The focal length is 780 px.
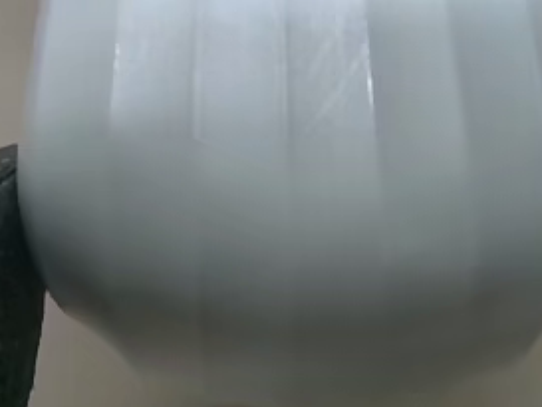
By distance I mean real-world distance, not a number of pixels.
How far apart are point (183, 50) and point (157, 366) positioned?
3.1 cm

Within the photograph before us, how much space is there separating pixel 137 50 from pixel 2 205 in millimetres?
21

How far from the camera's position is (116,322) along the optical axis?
77mm

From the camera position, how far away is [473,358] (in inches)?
3.04

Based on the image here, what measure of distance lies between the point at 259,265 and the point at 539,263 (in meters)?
0.025

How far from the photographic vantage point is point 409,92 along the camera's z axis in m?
0.073

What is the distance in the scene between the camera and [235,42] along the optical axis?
74mm

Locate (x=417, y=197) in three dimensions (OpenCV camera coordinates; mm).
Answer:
(13, -1, 70)

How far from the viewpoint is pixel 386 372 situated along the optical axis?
0.249ft

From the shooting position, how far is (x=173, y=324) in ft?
0.244

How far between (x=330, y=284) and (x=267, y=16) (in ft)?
0.087

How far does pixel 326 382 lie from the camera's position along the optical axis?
0.077 m

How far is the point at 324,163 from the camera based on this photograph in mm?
71

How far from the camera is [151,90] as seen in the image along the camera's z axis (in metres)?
0.073

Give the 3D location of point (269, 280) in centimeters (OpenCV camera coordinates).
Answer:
(0.0, 0.7, 7.1)

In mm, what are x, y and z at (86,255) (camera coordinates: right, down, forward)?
(-17, 5, 74)
